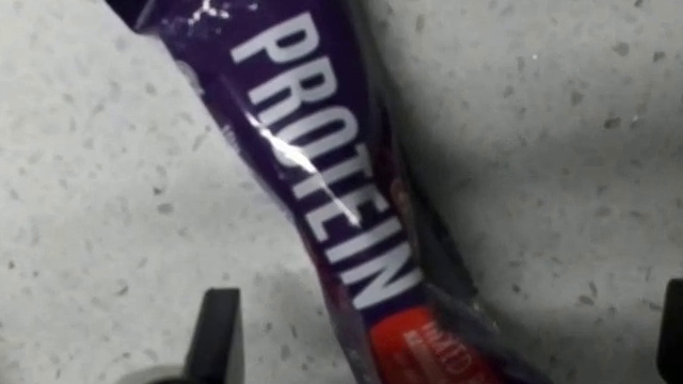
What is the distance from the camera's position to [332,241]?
0.15 m

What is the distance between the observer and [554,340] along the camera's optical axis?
184 mm

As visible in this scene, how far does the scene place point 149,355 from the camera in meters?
0.19

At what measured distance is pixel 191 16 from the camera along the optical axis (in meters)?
0.15

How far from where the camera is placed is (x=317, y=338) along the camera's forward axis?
18.5cm

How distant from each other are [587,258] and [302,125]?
76 mm

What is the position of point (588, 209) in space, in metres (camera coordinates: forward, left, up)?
(0.176, -0.055, -0.004)

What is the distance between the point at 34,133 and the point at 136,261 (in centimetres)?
3.7

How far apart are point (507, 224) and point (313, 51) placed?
0.06 meters

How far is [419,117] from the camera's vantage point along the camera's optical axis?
17.3cm

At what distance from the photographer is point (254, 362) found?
18.7cm

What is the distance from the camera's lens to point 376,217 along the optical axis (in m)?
0.15

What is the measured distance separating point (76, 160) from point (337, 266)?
2.79 inches

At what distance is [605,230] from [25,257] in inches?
5.33

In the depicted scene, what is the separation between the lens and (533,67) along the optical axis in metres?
0.17

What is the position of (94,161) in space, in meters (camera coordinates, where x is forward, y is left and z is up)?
(0.178, 0.057, 0.007)

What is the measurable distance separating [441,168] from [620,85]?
4.1cm

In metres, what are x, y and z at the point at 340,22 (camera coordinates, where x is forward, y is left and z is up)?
(0.151, 0.000, 0.032)
